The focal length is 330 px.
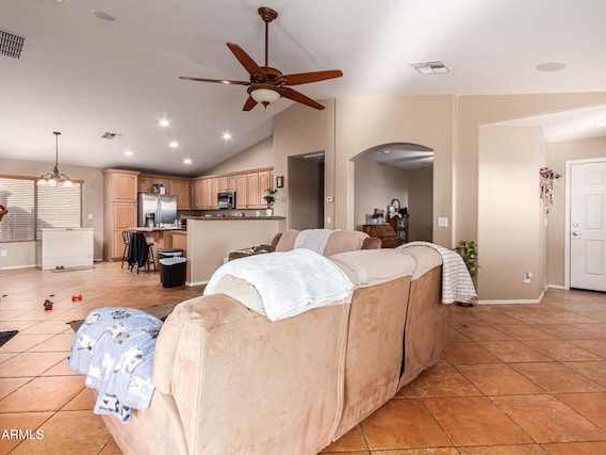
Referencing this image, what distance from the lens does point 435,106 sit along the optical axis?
4.65 meters

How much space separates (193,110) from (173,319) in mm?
5771

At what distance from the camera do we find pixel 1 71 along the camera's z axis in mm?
4423

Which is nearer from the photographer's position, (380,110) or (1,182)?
(380,110)

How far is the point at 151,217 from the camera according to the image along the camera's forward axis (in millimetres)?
8523

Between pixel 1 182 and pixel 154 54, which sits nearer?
pixel 154 54

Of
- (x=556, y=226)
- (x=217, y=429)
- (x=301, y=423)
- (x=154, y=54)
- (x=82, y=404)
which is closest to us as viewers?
(x=217, y=429)

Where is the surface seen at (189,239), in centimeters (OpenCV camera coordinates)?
(-188, 19, 552)

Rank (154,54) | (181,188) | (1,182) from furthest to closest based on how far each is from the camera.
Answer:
(181,188), (1,182), (154,54)

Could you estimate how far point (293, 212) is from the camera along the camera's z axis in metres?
6.59

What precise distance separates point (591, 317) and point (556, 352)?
1.56m

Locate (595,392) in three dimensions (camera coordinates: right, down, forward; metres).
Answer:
(1.91, 1.07, 2.14)

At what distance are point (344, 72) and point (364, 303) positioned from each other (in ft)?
11.9

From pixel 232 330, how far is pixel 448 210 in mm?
4210

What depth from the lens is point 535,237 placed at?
4510mm

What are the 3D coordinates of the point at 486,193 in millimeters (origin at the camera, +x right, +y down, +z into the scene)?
(2510, -467, 4518)

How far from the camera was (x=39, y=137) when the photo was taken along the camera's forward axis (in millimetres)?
6387

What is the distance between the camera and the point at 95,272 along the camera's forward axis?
6846mm

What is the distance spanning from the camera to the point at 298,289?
1201mm

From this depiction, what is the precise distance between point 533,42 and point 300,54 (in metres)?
2.39

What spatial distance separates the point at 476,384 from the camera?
2255 millimetres

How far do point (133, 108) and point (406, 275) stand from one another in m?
5.68

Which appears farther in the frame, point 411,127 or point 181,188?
point 181,188
